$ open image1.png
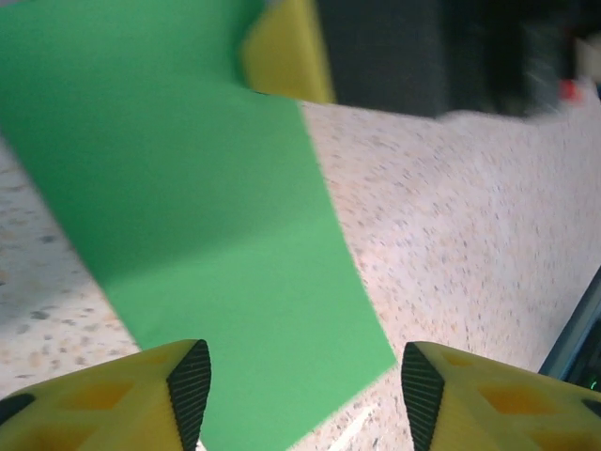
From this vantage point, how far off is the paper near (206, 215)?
The picture puts the paper near (206, 215) at a depth of 16.0 cm.
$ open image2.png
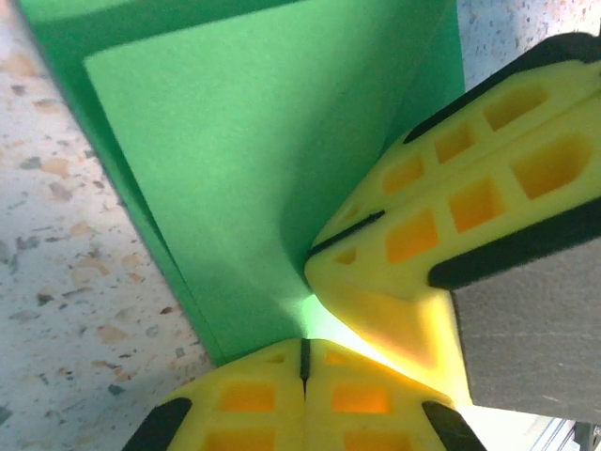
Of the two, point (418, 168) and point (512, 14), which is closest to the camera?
Of point (512, 14) and point (418, 168), the one nearer the lens is point (418, 168).
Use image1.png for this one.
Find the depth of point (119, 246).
Point (119, 246) lies at roughly 14.0 cm from the camera.
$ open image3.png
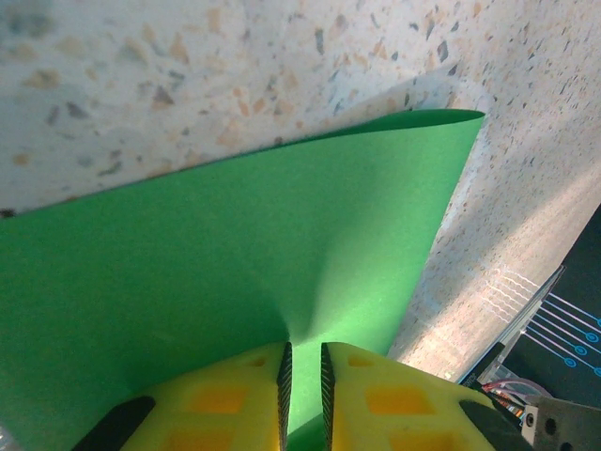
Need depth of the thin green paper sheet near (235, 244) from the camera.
The camera sees the thin green paper sheet near (235, 244) at a depth of 6.2 cm.
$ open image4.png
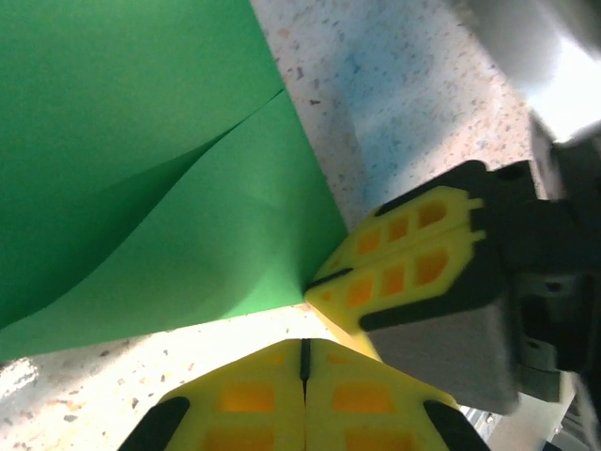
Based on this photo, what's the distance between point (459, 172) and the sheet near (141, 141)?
The segment joining point (459, 172) and the sheet near (141, 141) has a length of 8.9 cm.
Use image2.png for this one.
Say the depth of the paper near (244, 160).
The depth of the paper near (244, 160) is 7.2 cm.
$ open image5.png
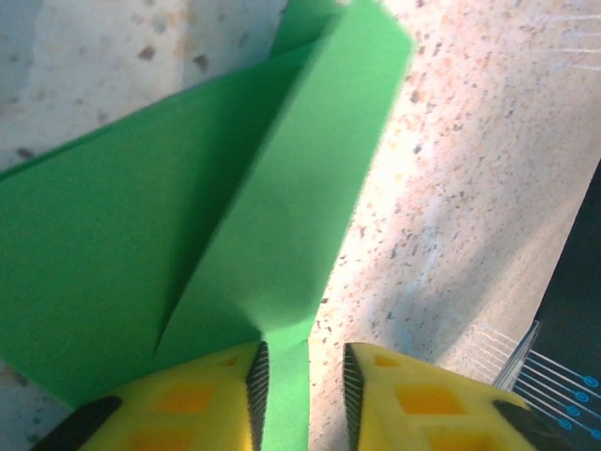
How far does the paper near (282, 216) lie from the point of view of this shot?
From where the picture was taken, the paper near (282, 216) is about 7.5 cm away.
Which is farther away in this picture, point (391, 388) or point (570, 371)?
Depth comparison of point (391, 388) and point (570, 371): the farther is point (570, 371).
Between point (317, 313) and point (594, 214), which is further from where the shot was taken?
In terms of distance to the camera, between point (594, 214) and point (317, 313) the larger belongs to point (594, 214).
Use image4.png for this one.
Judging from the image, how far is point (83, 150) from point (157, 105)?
The direct distance between point (83, 150) and point (157, 105) works out to 1.9 cm.
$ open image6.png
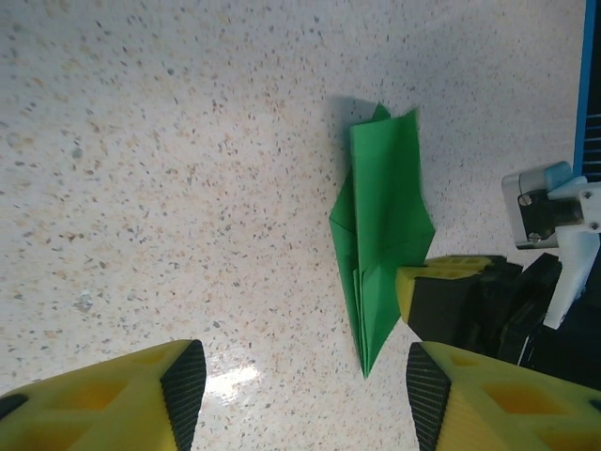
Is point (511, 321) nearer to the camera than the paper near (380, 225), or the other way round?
Weighing the paper near (380, 225) against point (511, 321) for camera distance, the nearer is point (511, 321).
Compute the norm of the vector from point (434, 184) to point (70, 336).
The distance from point (434, 184) to point (70, 336) is 30.1 cm.
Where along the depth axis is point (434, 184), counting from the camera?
The range from the camera to point (434, 184) is 33.8 cm.
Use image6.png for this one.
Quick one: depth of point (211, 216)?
From the look of it, point (211, 216) is 21.1 cm from the camera.
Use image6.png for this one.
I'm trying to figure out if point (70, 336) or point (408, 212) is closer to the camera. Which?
When point (70, 336) and point (408, 212) are compared by distance to the camera, the closer is point (70, 336).
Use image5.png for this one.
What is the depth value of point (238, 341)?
Along the camera's viewing axis, point (238, 341) is 8.1 cm out.
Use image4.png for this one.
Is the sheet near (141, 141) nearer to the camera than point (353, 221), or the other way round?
Between point (353, 221) and the sheet near (141, 141), the one closer to the camera is the sheet near (141, 141).
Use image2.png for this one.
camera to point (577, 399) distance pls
Looking through the camera, point (577, 399) is about 6.2 cm away.
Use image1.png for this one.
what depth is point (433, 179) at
The camera sees point (433, 179) at a depth of 25.1 cm.
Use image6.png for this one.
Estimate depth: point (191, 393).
From where the picture was taken, point (191, 393) is about 8.6 cm away.
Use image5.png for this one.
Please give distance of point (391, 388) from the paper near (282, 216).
A straight line from point (391, 388) to the paper near (282, 216) would be 3.9 cm long.
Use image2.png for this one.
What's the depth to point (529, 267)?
Along the camera's viewing axis, point (529, 267) is 4.5 cm out.
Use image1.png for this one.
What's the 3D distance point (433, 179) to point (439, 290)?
Point (439, 290) lies at a distance from point (433, 179) of about 7.6 cm.
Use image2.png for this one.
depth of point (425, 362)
The camera sees point (425, 362) at a depth of 6.5 cm.
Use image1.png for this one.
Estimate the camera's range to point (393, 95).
The camera sees point (393, 95) at a depth of 10.3 cm.
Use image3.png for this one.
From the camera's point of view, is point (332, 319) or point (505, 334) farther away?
When point (505, 334) and point (332, 319) are compared by camera distance, the farther is point (505, 334).
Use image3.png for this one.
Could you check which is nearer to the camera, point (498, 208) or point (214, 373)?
In the comparison between point (498, 208) and point (214, 373), the closer to the camera is point (214, 373).
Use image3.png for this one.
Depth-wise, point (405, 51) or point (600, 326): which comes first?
When point (405, 51) and point (600, 326) are compared by distance to the camera, the closer is point (405, 51).
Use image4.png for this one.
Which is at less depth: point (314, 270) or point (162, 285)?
Of the two, point (314, 270) and point (162, 285), the one nearest the camera is point (162, 285).
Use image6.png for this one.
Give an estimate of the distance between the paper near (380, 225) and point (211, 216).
The real-world distance between the paper near (380, 225) and point (211, 216) is approximately 13.6 cm.
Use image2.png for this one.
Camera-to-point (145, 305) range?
In camera coordinates, point (145, 305) has a depth of 6.9 cm.
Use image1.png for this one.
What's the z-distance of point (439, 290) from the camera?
The z-distance from the camera to point (439, 290) is 25.0 cm.
